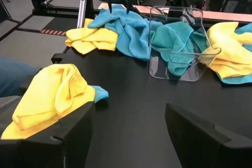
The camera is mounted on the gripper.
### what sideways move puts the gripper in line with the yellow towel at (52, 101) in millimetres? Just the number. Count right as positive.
-138

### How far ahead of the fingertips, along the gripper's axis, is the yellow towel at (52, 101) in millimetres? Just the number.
184

